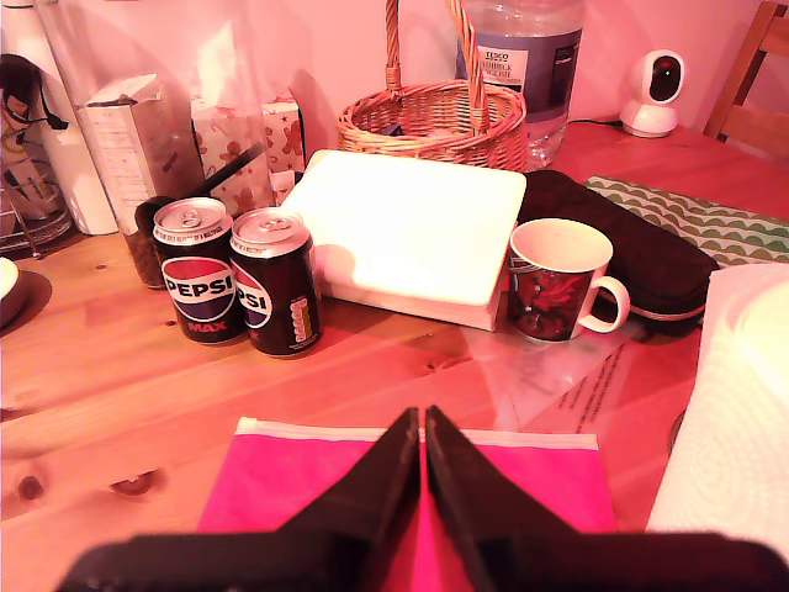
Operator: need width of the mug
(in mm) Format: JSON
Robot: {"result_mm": 81}
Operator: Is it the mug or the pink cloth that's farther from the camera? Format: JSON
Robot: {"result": "mug"}
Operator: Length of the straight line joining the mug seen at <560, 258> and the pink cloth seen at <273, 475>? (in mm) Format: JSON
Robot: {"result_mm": 285}
